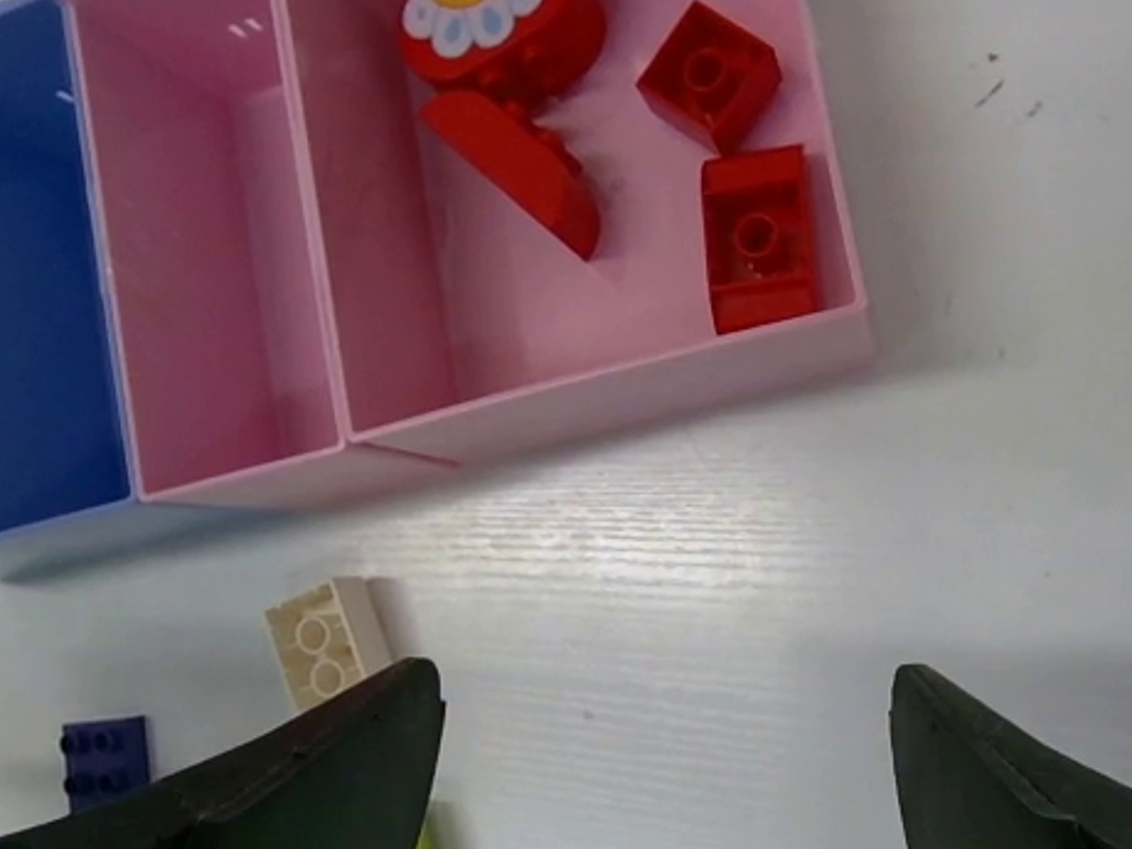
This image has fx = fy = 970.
[request] 5.3cm of clearance, enough for the chunky red lego at (712, 77)?
(A) Yes
(B) No
[reply] (A)
[request] Could you tell me how far apart the wider pink tray at (345, 321) and the chunky red lego at (712, 77) really are?
(A) 45.6cm
(B) 24.7cm
(C) 13.4cm
[reply] (C)
